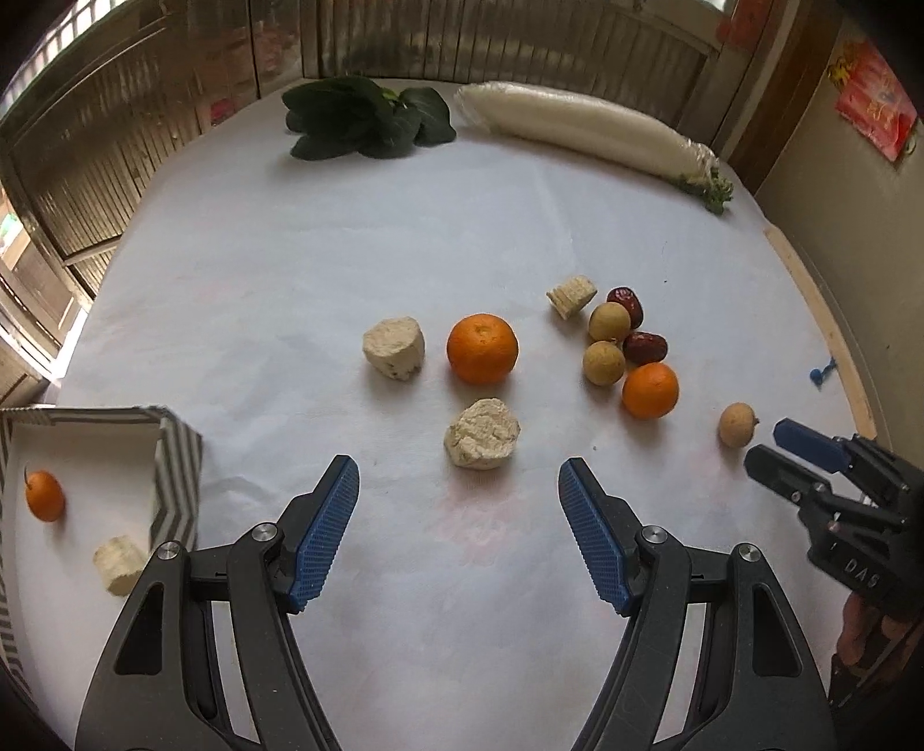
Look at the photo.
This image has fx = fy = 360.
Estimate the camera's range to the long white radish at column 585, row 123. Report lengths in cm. 27.5 centimeters
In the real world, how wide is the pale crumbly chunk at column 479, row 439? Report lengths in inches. 1.3 inches
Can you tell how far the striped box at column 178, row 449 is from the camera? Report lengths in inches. 4.6 inches
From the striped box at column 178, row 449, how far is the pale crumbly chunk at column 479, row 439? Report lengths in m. 0.134 meters
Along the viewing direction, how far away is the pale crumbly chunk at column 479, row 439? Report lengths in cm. 14.6 centimeters
